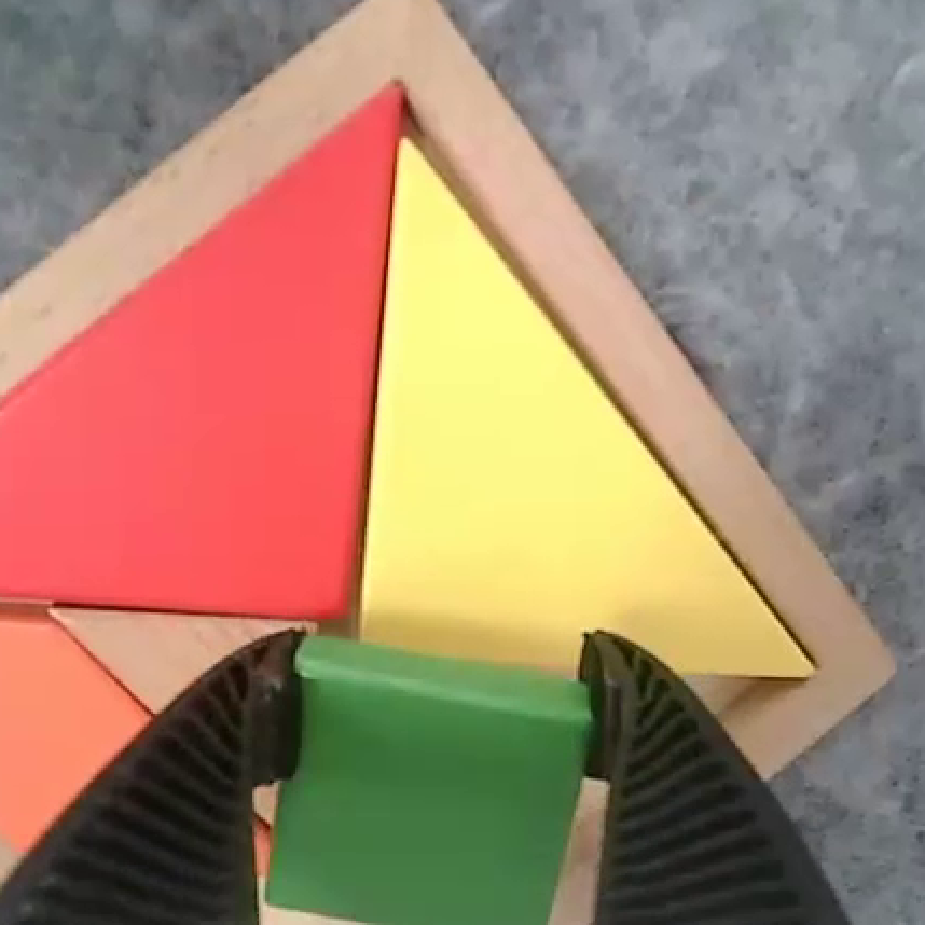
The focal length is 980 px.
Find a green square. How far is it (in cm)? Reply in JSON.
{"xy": [419, 798], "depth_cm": 12.0}
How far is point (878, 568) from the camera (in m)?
0.153
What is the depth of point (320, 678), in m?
0.115
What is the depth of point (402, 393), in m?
0.128
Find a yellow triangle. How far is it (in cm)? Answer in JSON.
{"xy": [503, 486], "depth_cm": 13.2}
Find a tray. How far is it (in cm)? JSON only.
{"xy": [632, 367], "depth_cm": 13.3}
